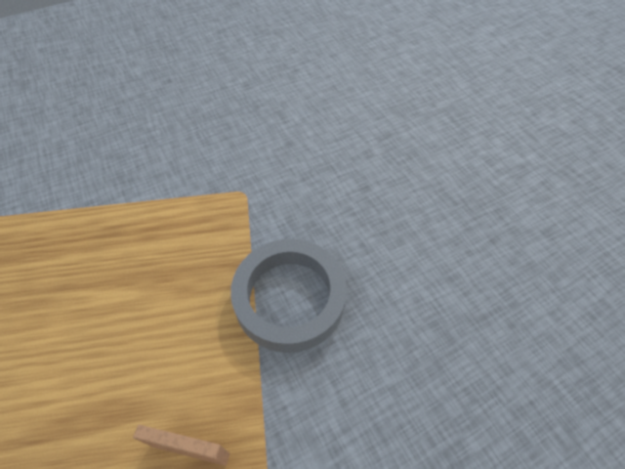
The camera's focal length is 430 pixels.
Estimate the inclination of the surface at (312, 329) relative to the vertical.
90°

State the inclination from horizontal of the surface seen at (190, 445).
0°

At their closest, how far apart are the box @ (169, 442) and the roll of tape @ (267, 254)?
8.7cm

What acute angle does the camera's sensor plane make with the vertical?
56°

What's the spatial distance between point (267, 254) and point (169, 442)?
17.7cm

